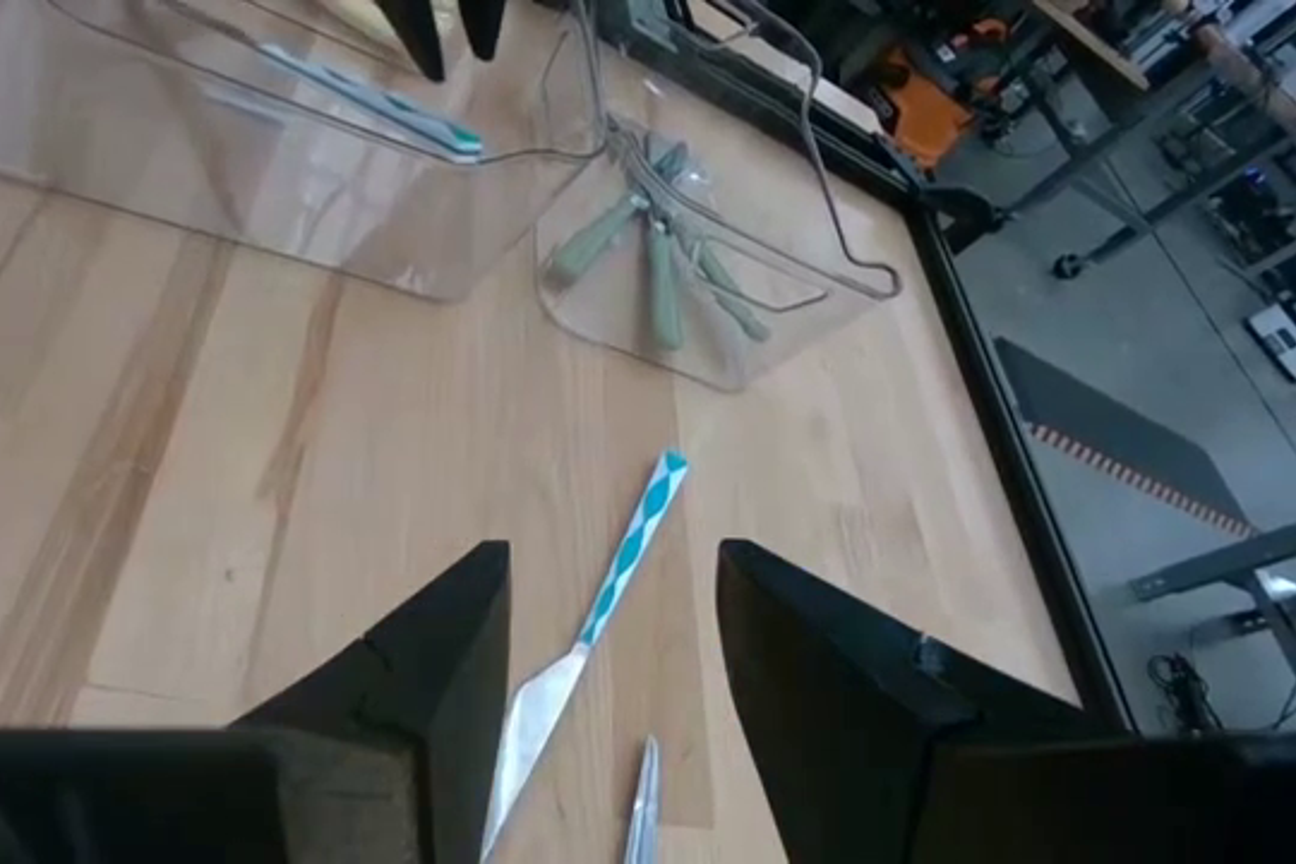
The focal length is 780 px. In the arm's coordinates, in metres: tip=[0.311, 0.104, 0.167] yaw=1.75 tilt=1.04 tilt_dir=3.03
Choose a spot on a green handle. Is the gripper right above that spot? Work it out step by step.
Green handle: at (658, 241)
Spot straight below the gripper: (320, 791)
Gap right in the image ≈ 0.156 m
Gap up in the image ≈ 0.330 m
Image right, in the arm's axes = (cos(yaw), sin(yaw)) = (cos(1.75), sin(1.75)) = (-0.178, 0.984)
Image up, in the arm's axes = (-sin(yaw), cos(yaw)) = (-0.984, -0.178)
Move = gap right × image right + gap up × image up = 0.156 × (-0.178, 0.984) + 0.330 × (-0.984, -0.178) = (-0.352, 0.095) m
Goal = tip + move = (0.311, 0.104) + (-0.352, 0.095) = (-0.041, 0.199) m
Length of the move = √((-0.352)² + 0.095²) = 0.365 m
Lined up (within 0.02 m)? 0.365 ≥ 0.02, so no
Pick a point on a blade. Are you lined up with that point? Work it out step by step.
Blade: at (541, 697)
Spot straight below the gripper: (320, 791)
Gap right in the image ≈ 0.076 m
Gap up in the image ≈ 0.040 m
Image right, in the arm's axes = (cos(yaw), sin(yaw)) = (cos(1.75), sin(1.75)) = (-0.178, 0.984)
Image up, in the arm's axes = (-sin(yaw), cos(yaw)) = (-0.984, -0.178)
Move = gap right × image right + gap up × image up = 0.076 × (-0.178, 0.984) + 0.040 × (-0.984, -0.178) = (-0.053, 0.068) m
Goal = tip + move = (0.311, 0.104) + (-0.053, 0.068) = (0.258, 0.172) m
Length of the move = √((-0.053)² + 0.068²) = 0.086 m
Lined up (within 0.02 m)? 0.086 ≥ 0.02, so no
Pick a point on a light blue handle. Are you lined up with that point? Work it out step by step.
Light blue handle: at (668, 471)
Spot straight below the gripper: (320, 791)
Gap right in the image ≈ 0.144 m
Gap up in the image ≈ 0.158 m
Image right, in the arm's axes = (cos(yaw), sin(yaw)) = (cos(1.75), sin(1.75)) = (-0.178, 0.984)
Image up, in the arm's axes = (-sin(yaw), cos(yaw)) = (-0.984, -0.178)
Move = gap right × image right + gap up × image up = 0.144 × (-0.178, 0.984) + 0.158 × (-0.984, -0.178) = (-0.181, 0.114) m
Goal = tip + move = (0.311, 0.104) + (-0.181, 0.114) = (0.130, 0.218) m
Length of the move = √((-0.181)² + 0.114²) = 0.214 m
Lined up (within 0.02 m)? 0.214 ≥ 0.02, so no
